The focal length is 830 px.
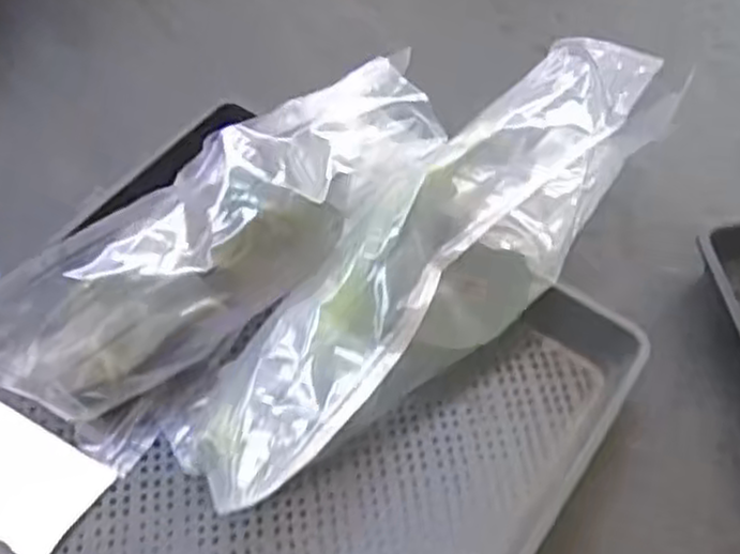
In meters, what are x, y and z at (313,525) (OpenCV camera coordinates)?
(-0.038, 0.169, 0.565)

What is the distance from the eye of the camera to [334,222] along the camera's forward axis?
0.585m

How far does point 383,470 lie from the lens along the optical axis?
589 mm

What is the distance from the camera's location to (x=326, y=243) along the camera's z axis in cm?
58.7

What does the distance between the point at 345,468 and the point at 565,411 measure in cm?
17.1

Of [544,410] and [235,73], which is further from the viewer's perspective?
[235,73]

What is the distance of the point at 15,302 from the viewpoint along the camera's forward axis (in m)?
0.549

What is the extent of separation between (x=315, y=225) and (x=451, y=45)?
1.018ft

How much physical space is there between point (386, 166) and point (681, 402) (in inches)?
11.56

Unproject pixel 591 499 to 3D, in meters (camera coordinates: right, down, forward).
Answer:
(0.166, 0.168, 0.621)

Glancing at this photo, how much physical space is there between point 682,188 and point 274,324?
400 mm

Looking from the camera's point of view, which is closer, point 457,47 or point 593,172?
point 593,172

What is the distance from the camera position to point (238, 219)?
1.872 feet

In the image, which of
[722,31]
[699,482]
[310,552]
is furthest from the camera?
[722,31]

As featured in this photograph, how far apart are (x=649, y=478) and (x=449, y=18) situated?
18.83 inches

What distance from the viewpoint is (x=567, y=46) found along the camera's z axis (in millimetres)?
651

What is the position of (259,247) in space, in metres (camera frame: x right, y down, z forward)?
(-0.077, -0.020, 0.578)

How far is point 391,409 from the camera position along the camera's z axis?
0.608m

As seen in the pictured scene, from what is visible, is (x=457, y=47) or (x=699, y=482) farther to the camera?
(x=457, y=47)

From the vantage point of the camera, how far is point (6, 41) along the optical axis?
2.625ft

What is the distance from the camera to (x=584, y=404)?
2.050 feet

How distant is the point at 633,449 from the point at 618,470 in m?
0.019

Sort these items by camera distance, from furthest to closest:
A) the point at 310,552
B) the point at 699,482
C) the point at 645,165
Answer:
the point at 645,165, the point at 699,482, the point at 310,552
